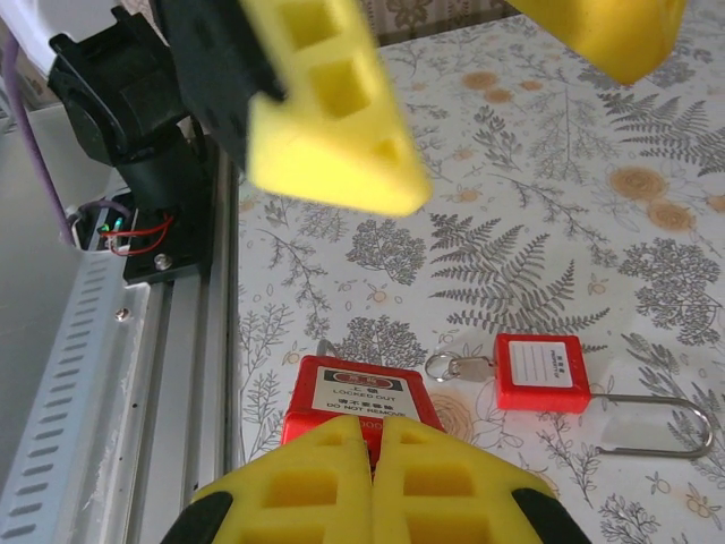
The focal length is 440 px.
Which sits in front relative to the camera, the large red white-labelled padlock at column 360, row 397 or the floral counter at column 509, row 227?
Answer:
The large red white-labelled padlock.
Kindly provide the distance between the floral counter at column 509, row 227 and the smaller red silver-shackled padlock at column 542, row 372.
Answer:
13.3 cm.
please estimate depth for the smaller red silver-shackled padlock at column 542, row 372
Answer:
23.4 cm.
